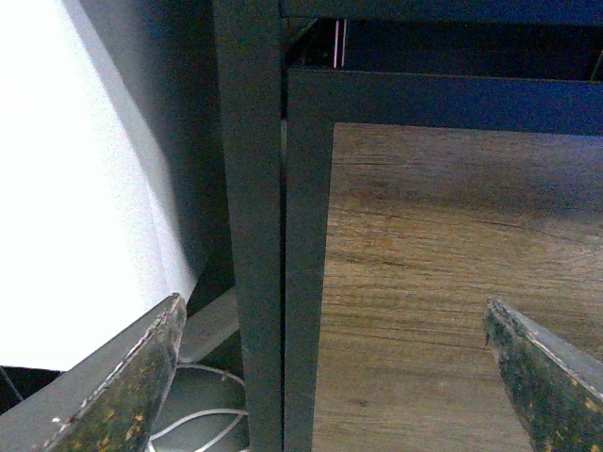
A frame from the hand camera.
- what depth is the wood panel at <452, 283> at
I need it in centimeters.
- 27.6 cm
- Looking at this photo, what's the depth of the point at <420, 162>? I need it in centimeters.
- 22.6 cm
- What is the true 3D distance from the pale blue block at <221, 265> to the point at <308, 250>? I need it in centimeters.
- I don't see a pale blue block.
